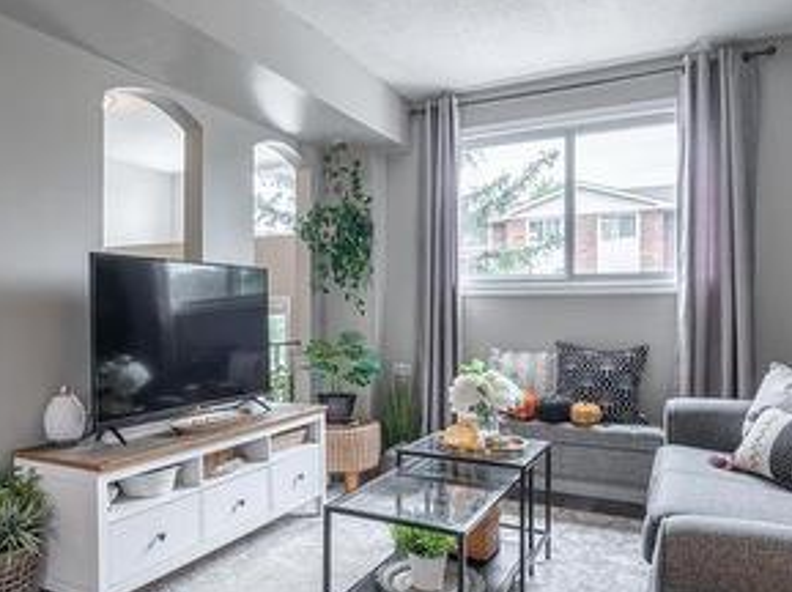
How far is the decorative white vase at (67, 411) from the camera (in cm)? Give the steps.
Edge pixels: (64, 386), (64, 444)
True size ≈ 21.3 cm
Apparent size = 444 - 386 = 58 px
Focal length ≈ 630 px
Depth = focal length * true size / apparent size = 630 * 21.3 / 58 = 231.4 cm
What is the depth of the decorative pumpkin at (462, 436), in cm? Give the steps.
Edge pixels: (441, 435), (483, 436)
True size ≈ 17.3 cm
Apparent size = sqrt((483 - 441)^2 + (436 - 435)^2) = 42 px
Depth = focal length * true size / apparent size = 630 * 17.3 / 42 = 259.5 cm
